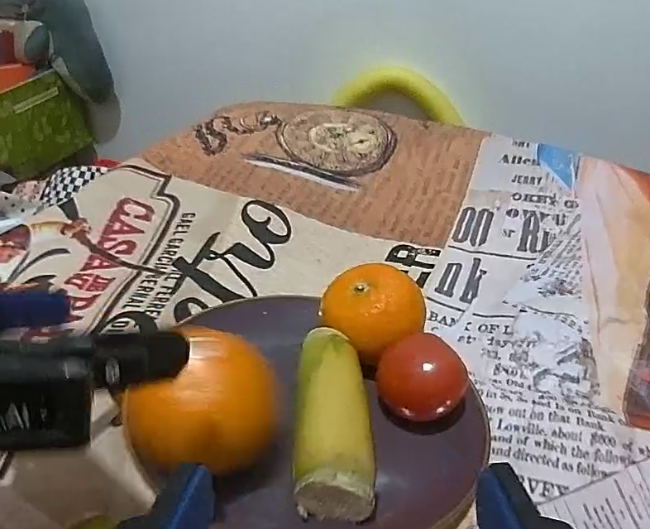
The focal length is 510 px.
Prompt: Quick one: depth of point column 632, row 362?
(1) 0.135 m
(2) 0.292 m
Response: (2)

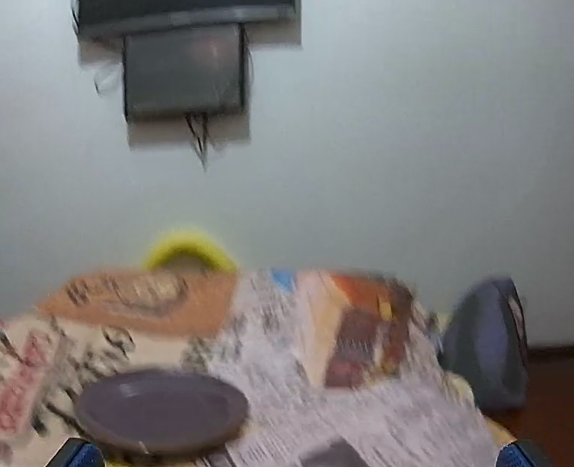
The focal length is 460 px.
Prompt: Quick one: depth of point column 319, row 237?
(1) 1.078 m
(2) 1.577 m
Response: (2)

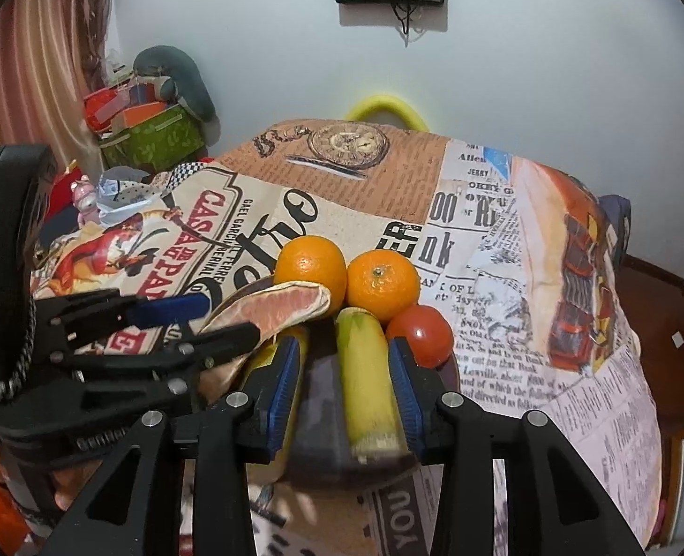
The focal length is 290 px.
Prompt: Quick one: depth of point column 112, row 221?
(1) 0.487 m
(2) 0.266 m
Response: (1)

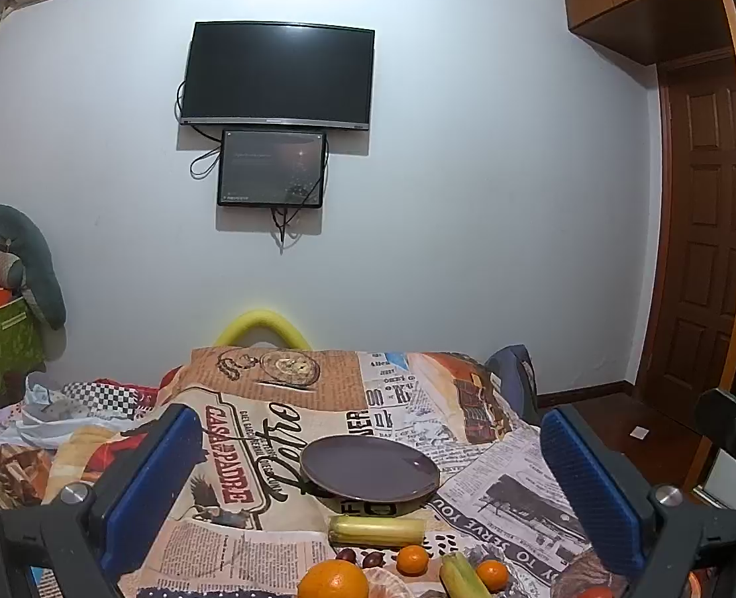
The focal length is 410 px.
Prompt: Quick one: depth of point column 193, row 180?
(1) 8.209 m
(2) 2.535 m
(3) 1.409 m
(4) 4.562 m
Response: (3)

